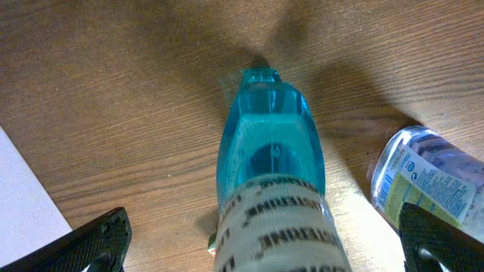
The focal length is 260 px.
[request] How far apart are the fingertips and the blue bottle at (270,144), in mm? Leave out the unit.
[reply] 33
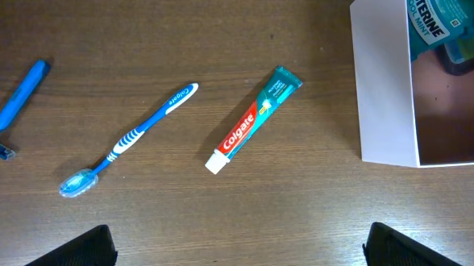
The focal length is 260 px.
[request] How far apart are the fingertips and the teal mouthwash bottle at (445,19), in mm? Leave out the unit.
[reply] 247
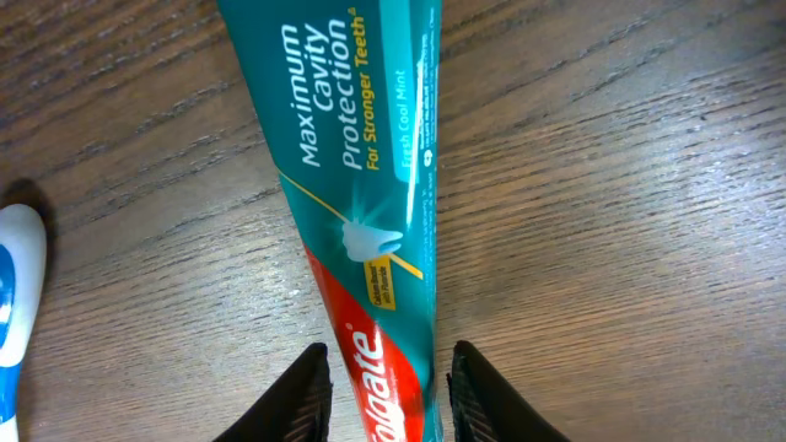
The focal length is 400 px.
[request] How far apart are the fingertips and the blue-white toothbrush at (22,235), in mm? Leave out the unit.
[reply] 81
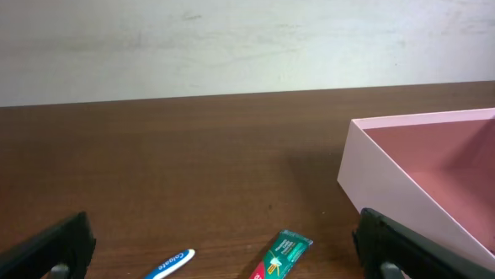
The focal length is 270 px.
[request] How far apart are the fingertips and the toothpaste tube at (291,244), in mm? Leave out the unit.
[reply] 203
